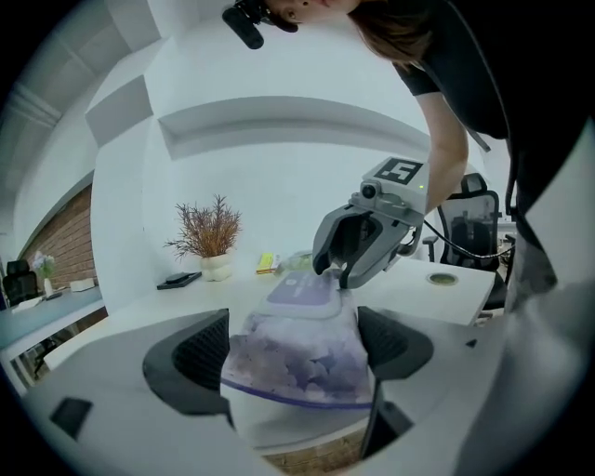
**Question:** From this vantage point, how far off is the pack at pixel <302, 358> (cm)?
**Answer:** 6.7 centimeters

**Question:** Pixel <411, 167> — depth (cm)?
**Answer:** 14.3 centimeters

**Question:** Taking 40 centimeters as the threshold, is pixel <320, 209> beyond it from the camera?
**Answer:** yes

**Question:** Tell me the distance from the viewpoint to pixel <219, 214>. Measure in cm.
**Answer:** 41.1 centimeters

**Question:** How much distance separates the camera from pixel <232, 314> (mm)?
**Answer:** 215 millimeters

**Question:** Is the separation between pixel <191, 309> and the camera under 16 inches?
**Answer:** yes

